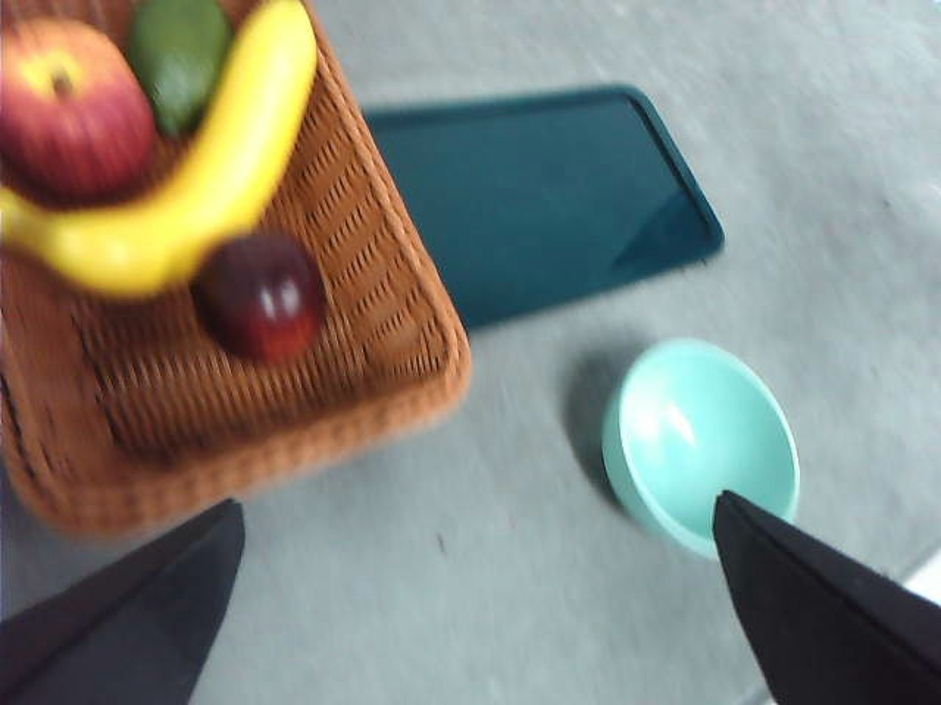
In the real world, how wide is the plum at (x=260, y=297)?
A: 1.2 inches
B: 2.3 inches
B
The wicker basket at (x=369, y=315) to the banana at (x=193, y=162), how far?
A: 2.1 inches
B: 1.4 inches
C: 4.5 inches
D: 3.1 inches
C
